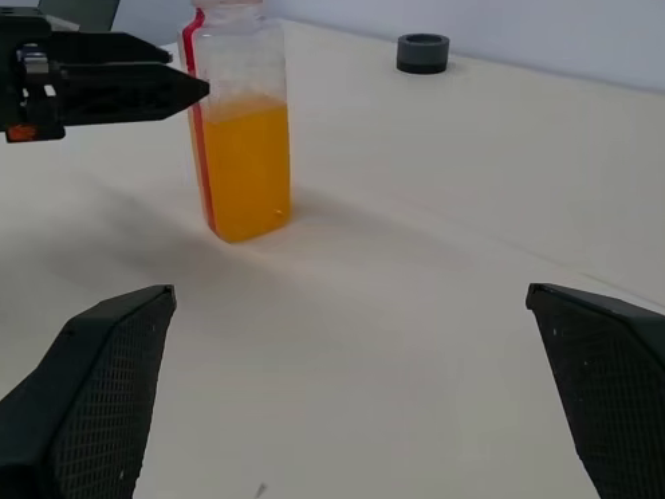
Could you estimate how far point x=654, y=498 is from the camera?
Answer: 7.1 centimeters.
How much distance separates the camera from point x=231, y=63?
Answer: 27.7 centimeters.
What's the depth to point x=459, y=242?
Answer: 34.3 centimeters.
